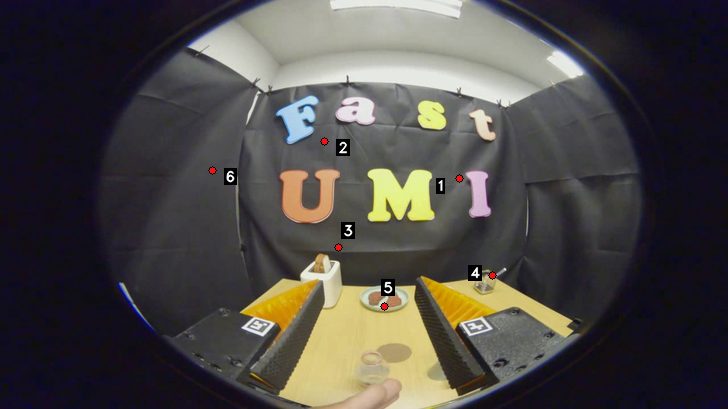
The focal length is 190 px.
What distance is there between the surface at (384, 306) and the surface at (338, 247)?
Approx. 15.3 inches.
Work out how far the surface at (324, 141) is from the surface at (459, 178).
Approx. 29.5 inches.
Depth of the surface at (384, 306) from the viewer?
Approx. 23.4 inches.
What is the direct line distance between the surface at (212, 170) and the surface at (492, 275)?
Approx. 57.2 inches.
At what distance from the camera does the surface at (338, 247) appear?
Approx. 33.8 inches.
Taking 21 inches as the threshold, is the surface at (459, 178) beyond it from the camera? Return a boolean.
True
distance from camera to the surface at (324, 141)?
Approx. 35.0 inches.
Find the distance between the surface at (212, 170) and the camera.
Approx. 25.3 inches.
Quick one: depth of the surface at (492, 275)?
Approx. 26.9 inches.
